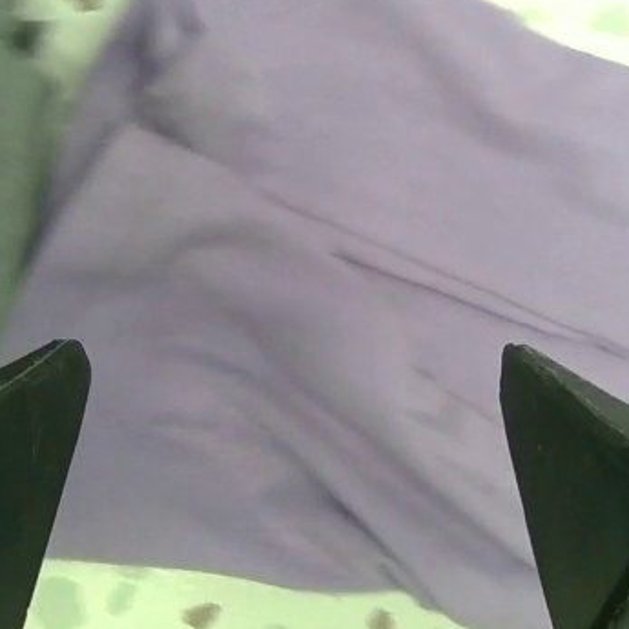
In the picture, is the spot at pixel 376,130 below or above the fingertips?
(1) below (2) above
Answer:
2
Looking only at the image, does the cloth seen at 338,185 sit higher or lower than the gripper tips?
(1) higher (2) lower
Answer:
1
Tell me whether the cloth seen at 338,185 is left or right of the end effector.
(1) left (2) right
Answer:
2
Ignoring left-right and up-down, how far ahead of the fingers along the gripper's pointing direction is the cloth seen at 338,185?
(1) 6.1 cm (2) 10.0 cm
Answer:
2
